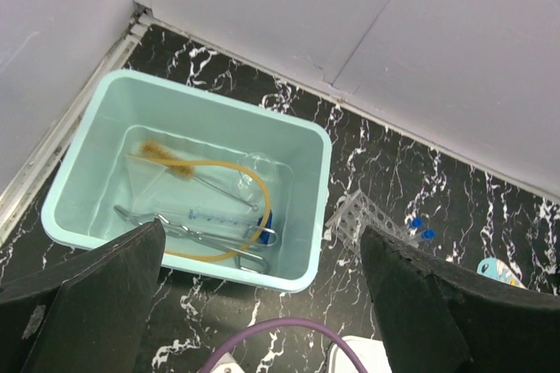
Question: Distance of the teal bin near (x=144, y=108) from the gripper fingertips?
Answer: The teal bin is 36.8 centimeters away.

